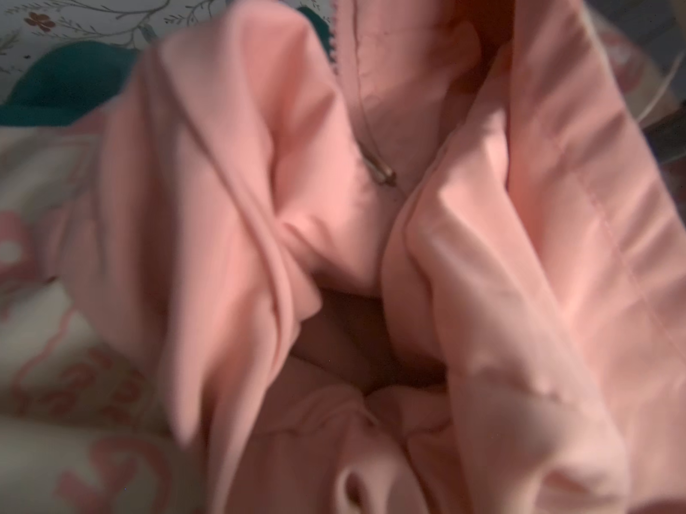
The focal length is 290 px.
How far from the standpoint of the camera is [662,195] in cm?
7.1

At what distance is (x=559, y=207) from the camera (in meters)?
0.074

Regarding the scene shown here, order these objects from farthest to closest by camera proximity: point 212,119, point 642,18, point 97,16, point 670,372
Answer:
point 642,18 > point 97,16 > point 670,372 > point 212,119

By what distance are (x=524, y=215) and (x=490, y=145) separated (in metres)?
0.020

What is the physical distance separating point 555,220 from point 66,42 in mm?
328

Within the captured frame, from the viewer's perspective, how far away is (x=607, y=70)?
75 mm

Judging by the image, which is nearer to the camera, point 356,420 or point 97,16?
point 356,420

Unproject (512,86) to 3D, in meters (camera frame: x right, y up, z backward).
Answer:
(0.049, 0.047, -0.083)

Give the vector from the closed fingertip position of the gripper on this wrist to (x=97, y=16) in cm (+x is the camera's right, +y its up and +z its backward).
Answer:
(-19.7, 22.9, -13.7)

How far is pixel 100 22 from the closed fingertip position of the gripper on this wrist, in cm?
32.7

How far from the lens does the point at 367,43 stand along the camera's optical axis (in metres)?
0.097

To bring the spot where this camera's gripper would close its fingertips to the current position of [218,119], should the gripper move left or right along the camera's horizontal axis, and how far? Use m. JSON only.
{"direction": "left", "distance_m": 0.025}

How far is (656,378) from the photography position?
7.3 cm

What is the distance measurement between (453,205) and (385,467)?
0.056 meters

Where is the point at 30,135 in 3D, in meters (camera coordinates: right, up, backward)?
(-0.091, 0.033, -0.086)

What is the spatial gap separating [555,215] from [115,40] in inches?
12.82

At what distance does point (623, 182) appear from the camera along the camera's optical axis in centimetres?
7.2

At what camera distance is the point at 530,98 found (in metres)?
0.080

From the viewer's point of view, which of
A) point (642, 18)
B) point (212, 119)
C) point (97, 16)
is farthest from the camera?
point (642, 18)

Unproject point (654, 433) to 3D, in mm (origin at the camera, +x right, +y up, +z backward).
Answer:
(81, -43, -73)

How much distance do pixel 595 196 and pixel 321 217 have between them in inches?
2.78

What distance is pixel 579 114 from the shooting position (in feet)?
0.247

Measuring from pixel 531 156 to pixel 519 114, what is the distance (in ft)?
0.040

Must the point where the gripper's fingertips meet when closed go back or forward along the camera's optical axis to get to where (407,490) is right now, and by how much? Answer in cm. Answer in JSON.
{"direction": "back", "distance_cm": 3.5}

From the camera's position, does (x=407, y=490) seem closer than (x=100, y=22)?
Yes

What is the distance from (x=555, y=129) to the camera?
0.252 ft
